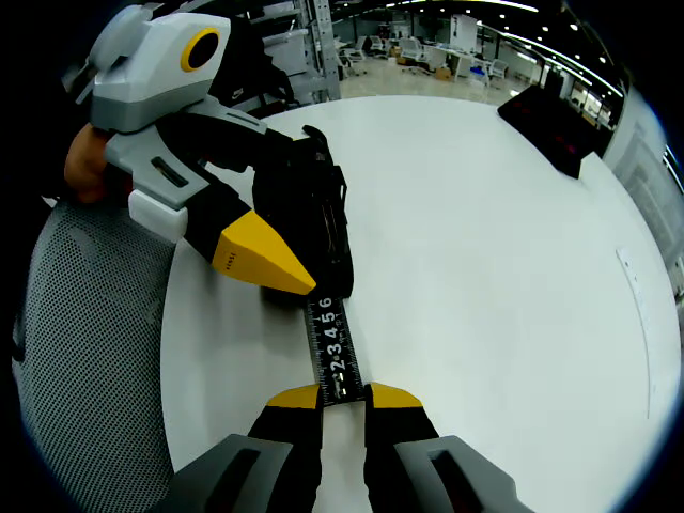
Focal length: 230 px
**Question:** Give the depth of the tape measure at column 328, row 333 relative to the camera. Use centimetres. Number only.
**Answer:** 12.0

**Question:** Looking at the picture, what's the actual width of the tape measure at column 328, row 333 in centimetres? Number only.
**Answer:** 2.1

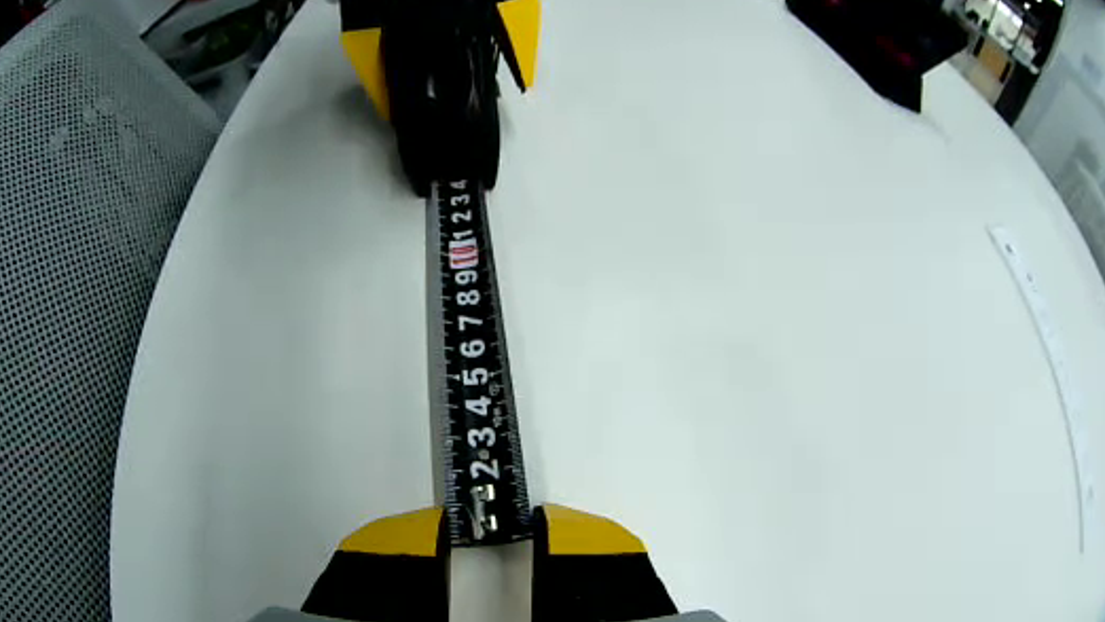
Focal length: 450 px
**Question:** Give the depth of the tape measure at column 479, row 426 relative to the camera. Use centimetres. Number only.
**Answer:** 13.1

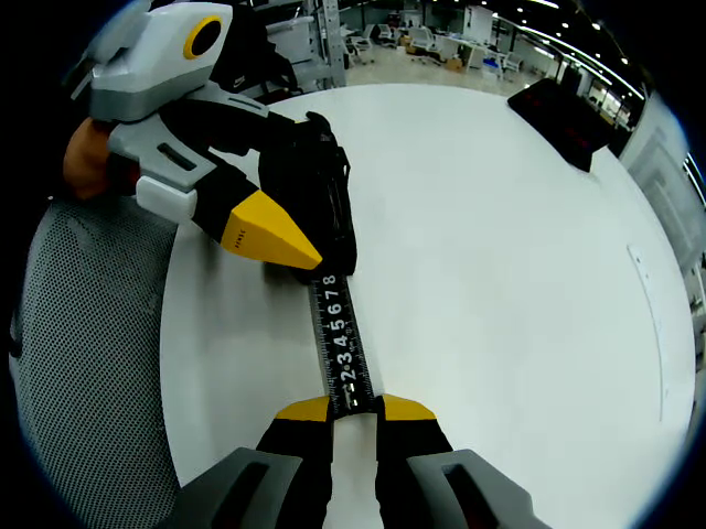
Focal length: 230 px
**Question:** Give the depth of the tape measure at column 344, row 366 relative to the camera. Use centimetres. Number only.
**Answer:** 11.2

